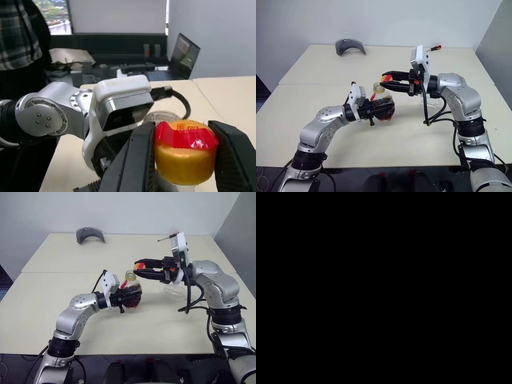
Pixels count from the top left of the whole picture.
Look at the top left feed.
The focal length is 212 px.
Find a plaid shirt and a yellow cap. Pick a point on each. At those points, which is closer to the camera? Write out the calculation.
Plaid shirt: pixel (16, 27), depth ≈ 64.4 cm
Yellow cap: pixel (185, 151), depth ≈ 8.0 cm
Compare the depths: 8.0 < 64.4
Answer: yellow cap
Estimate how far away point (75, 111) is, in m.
0.242
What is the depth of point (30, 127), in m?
0.254
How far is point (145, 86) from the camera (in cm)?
16.6
